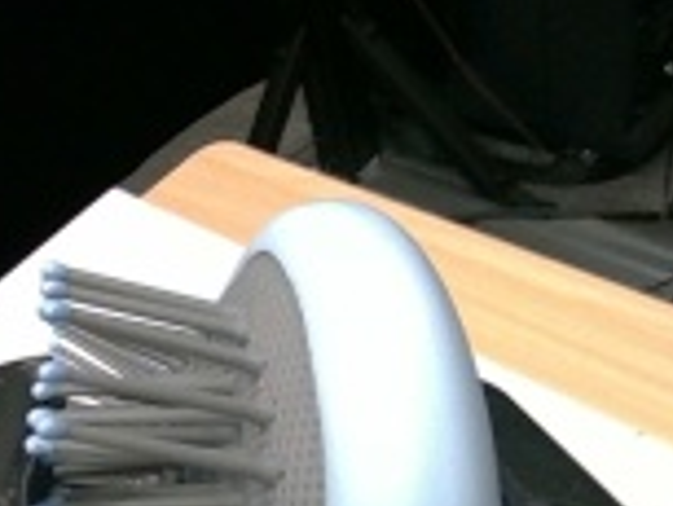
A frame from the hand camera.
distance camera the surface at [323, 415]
7.8 cm.
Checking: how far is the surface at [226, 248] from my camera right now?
63.4 cm.
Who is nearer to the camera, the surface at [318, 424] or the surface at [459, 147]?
The surface at [318, 424].
